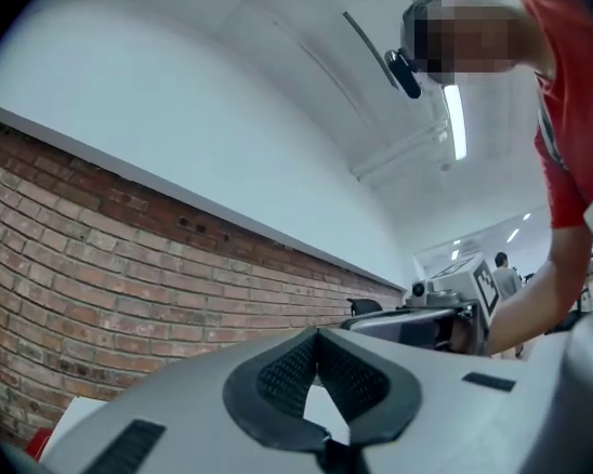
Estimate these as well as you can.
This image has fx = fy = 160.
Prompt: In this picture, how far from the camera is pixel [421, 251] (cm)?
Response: Pixel [421, 251] sits about 262 centimeters away.

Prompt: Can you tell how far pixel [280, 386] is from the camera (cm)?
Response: Depth: 6 centimeters.

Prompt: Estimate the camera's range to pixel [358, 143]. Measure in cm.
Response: The depth is 207 centimeters.

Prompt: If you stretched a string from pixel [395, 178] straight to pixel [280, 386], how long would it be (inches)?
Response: roughly 127 inches

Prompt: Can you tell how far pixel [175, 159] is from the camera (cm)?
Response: Close to 53 centimeters.

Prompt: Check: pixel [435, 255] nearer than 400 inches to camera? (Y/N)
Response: Y.

